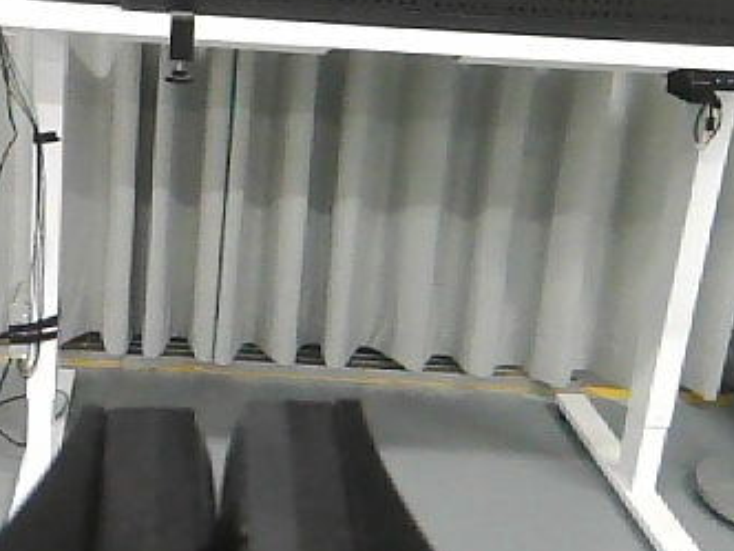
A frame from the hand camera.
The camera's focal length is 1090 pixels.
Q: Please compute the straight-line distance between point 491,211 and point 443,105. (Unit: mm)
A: 252 millimetres
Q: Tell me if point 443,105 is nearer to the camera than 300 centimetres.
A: yes
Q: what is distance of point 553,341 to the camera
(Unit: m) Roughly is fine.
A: 2.38 metres
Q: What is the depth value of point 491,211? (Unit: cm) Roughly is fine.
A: 226 centimetres
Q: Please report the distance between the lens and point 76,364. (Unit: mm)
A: 2234 millimetres
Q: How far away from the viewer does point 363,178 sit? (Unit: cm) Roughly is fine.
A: 220 centimetres
